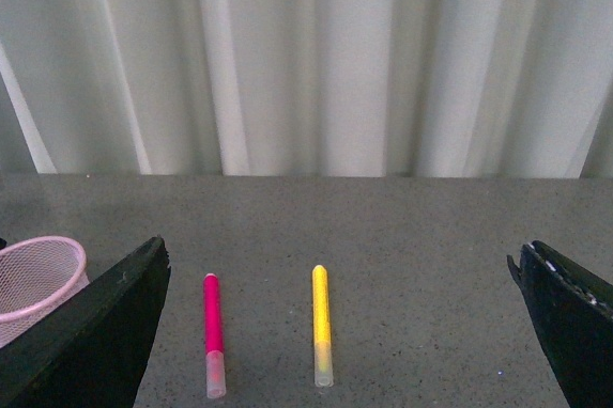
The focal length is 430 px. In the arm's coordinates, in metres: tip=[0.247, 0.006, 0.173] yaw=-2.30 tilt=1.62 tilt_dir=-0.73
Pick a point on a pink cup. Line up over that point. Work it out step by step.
Pink cup: pixel (14, 285)
Going straight down, the gripper lands: below the image
Offset right in the image: about -0.263 m
Offset up in the image: about 0.197 m
Image right, in the arm's axes = (cos(yaw), sin(yaw)) = (cos(-2.30), sin(-2.30)) = (-0.666, -0.746)
Image up, in the arm's axes = (-sin(yaw), cos(yaw)) = (0.746, -0.666)
Move = offset right * image right + offset up * image up = -0.263 * (-0.666, -0.746) + 0.197 * (0.746, -0.666) = (0.322, 0.065) m
New position = tip + move = (0.247, 0.006) + (0.322, 0.065) = (0.569, 0.071) m
Length of the move = sqrt(0.322^2 + 0.065^2) = 0.328 m
Lined up before moving (within 0.02 m)? 0.328 >= 0.02, so no
